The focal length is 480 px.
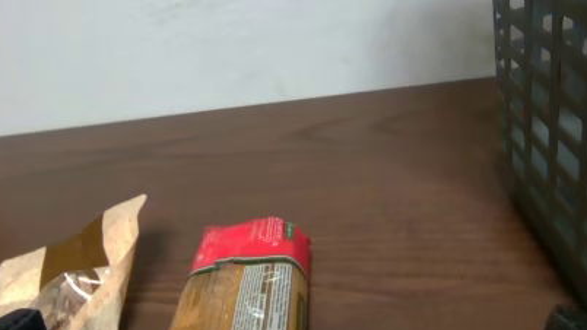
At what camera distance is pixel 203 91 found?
63.5 cm

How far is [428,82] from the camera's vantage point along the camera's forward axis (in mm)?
620

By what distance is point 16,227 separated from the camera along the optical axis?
0.46 m

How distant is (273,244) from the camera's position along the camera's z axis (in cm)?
33.3

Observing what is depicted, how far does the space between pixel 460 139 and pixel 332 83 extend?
197mm

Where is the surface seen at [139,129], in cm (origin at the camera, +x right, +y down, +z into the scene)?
(-20.8, -4.8, 63.2)

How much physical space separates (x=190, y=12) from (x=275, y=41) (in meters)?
0.11

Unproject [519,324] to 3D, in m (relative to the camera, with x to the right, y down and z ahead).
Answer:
(0.039, 0.028, 0.084)

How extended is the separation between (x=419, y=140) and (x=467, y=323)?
0.24 m

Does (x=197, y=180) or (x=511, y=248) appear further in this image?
(x=197, y=180)

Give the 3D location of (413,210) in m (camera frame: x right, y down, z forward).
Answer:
(0.100, 0.038, 0.400)

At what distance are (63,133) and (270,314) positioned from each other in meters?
0.51

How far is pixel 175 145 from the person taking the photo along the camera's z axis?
22.52 inches

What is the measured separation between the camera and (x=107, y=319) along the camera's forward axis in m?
0.31

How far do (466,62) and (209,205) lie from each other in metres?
0.37

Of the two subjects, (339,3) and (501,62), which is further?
(339,3)

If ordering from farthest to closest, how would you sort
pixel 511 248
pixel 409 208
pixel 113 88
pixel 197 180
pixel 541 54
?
pixel 113 88, pixel 197 180, pixel 409 208, pixel 511 248, pixel 541 54

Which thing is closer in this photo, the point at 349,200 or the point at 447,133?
the point at 349,200

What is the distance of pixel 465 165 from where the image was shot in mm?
447

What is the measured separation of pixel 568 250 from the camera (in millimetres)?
294

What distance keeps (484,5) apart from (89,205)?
49.9cm

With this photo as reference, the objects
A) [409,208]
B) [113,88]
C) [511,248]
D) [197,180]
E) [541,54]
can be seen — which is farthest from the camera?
[113,88]

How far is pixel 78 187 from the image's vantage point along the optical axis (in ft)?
1.69
